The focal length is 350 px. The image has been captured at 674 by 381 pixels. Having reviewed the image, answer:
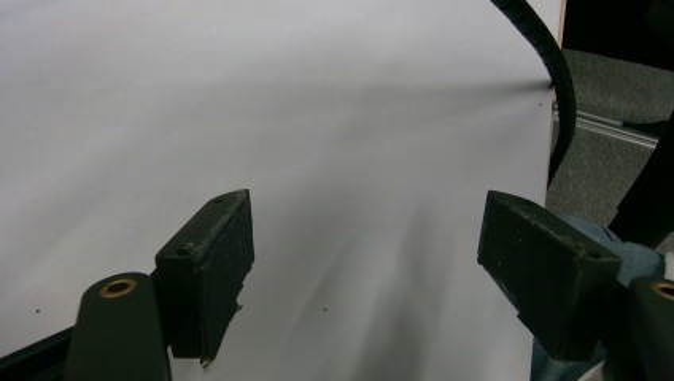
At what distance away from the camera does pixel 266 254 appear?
0.488 ft

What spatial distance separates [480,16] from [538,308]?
0.891ft

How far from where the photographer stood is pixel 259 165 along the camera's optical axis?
0.178 m

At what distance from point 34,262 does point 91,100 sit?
0.108 meters

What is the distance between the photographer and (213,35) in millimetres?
253

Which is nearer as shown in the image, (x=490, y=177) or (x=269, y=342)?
(x=269, y=342)

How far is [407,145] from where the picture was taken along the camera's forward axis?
0.621 feet

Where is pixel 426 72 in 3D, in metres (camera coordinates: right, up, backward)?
(0.060, 0.080, -0.231)

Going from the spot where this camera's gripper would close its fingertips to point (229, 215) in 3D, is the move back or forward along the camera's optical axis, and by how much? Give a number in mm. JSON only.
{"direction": "back", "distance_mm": 33}

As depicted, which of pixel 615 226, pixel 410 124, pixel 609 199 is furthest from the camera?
pixel 609 199

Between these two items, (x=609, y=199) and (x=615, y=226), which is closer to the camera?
(x=615, y=226)

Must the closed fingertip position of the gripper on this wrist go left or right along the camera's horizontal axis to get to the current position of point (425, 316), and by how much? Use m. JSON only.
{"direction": "right", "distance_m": 0.025}

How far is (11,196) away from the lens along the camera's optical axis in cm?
16.4

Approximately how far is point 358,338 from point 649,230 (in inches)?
15.85

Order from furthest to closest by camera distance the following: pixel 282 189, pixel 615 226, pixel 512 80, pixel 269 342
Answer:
pixel 615 226
pixel 512 80
pixel 282 189
pixel 269 342

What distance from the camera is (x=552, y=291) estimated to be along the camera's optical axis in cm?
7.4

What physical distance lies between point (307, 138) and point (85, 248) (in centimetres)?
11.5

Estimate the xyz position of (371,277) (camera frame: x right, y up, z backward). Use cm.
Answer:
(1.4, -3.6, -14.4)

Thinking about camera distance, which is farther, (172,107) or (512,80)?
(512,80)

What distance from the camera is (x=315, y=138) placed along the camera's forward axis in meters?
0.191

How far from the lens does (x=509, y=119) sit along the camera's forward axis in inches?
8.03

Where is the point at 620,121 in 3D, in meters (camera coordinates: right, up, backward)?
(0.901, 0.221, -1.087)

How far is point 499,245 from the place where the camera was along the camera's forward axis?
91 millimetres

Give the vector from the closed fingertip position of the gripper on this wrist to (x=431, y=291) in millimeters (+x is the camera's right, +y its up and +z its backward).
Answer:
(29, -34, -27)

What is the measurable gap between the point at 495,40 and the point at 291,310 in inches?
9.55

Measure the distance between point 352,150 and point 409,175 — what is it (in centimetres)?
3.4

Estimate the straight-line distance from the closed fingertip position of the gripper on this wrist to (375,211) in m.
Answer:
0.050
